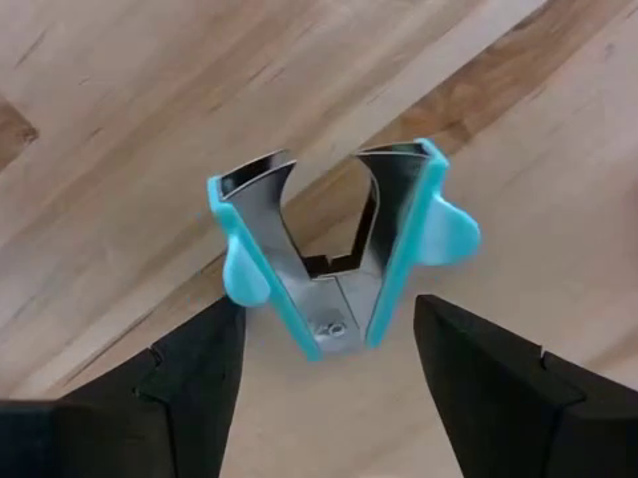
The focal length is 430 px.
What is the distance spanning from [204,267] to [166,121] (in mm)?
35

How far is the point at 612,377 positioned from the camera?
5.77 inches

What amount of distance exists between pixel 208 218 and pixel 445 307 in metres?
0.056

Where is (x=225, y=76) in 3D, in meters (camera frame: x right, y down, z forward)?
(-0.019, -0.033, 0.086)

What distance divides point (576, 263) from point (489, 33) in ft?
0.224

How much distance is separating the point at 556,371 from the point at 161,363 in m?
0.061

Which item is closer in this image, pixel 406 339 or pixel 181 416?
pixel 181 416

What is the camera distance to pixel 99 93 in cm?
8.3

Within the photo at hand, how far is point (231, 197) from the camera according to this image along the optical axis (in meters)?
0.073

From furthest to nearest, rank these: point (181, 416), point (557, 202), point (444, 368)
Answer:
1. point (557, 202)
2. point (444, 368)
3. point (181, 416)

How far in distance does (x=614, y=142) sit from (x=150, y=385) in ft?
0.387

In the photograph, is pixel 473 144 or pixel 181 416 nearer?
pixel 181 416

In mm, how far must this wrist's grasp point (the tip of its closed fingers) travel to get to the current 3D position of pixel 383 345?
23

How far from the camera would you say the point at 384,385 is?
0.129 metres

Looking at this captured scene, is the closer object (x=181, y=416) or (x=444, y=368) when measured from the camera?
(x=181, y=416)

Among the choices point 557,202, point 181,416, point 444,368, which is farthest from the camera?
point 557,202

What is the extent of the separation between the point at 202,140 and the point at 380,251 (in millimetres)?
44

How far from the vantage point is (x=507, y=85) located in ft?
0.324

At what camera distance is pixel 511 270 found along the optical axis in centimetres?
12.0

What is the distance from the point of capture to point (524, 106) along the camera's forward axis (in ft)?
0.334

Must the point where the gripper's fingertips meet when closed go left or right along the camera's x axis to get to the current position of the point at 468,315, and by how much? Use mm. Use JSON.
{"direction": "right", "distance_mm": 28}

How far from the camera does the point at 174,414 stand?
0.058 meters

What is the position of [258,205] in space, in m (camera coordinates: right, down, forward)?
(-0.011, -0.006, 0.076)

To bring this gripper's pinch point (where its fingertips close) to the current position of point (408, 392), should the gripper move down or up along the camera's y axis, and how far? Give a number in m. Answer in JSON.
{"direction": "down", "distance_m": 0.027}

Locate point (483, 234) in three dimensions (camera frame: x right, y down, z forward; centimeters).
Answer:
(4.2, -0.1, 11.4)

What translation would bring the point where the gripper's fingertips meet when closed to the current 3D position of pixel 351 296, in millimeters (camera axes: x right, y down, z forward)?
(4, -8, -19)

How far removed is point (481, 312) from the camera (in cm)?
12.5
